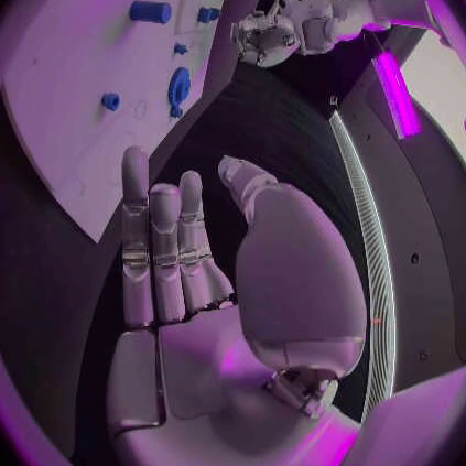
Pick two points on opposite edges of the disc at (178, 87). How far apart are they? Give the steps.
True size ≈ 8.1 cm
Endpoints: (174, 117), (182, 67)
Size in pixels = √((182 - 174)² + (117 - 67)²) = 51 px
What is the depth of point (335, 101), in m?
1.938
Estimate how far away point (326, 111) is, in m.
2.132
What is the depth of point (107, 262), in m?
0.216
